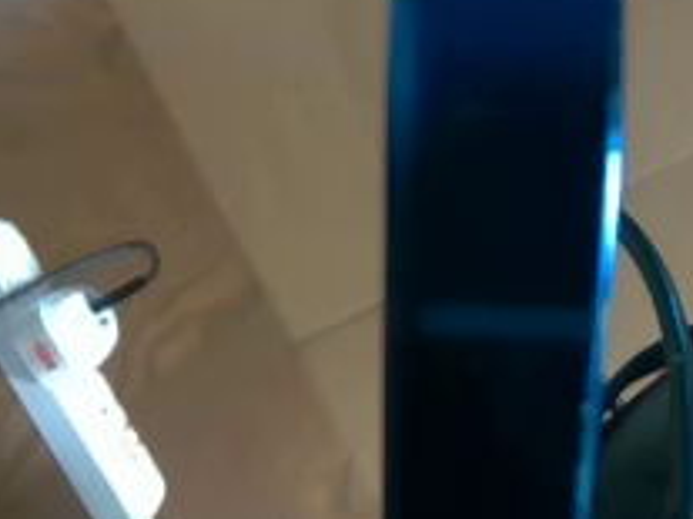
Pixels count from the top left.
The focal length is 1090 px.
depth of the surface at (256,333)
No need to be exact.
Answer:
1.02 meters
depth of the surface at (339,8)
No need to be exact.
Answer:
1.00 meters
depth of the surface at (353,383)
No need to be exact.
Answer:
1.09 meters
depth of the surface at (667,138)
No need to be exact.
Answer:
0.94 meters
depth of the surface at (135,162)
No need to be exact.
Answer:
0.96 meters
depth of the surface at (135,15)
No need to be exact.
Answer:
1.06 meters
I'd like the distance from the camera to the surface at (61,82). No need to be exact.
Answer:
0.90 meters
